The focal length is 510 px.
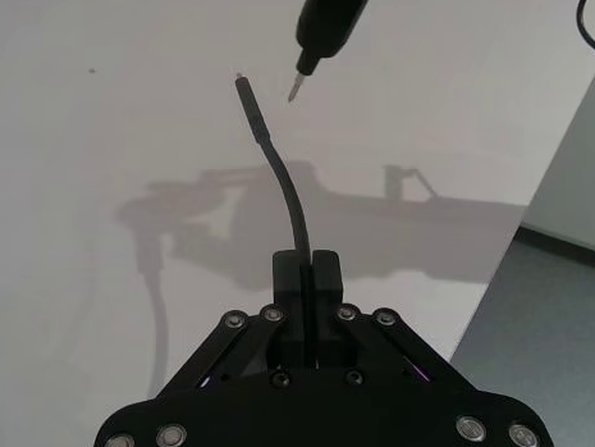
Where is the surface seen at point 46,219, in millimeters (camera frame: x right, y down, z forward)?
(-168, -3, 333)

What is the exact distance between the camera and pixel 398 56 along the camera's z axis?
52.9 centimetres

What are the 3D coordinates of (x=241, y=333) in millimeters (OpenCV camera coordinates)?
(-16, 31, 140)

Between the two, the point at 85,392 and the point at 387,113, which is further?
the point at 387,113

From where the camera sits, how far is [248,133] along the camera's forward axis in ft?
1.397

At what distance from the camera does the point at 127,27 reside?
52.8cm

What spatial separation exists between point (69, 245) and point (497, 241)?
11.91 inches

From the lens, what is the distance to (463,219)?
388mm

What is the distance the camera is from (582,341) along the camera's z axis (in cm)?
114.7

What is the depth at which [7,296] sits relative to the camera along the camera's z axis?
297 mm

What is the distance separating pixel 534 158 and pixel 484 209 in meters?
0.089

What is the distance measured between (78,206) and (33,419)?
0.479 ft

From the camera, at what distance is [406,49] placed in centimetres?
53.9

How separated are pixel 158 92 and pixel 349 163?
0.609 ft

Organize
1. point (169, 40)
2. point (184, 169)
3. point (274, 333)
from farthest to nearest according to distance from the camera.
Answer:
point (169, 40) → point (184, 169) → point (274, 333)

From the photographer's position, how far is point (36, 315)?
0.291 m

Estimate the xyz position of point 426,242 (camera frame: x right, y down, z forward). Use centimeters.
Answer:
(9.4, 1.4, 36.8)

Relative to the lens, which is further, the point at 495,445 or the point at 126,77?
the point at 126,77

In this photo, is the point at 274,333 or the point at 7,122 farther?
the point at 7,122

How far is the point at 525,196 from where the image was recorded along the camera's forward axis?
412 millimetres

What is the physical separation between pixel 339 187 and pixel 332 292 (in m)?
0.244

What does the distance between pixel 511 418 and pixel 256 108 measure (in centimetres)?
38.1

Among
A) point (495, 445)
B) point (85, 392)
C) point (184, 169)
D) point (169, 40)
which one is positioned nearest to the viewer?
point (495, 445)
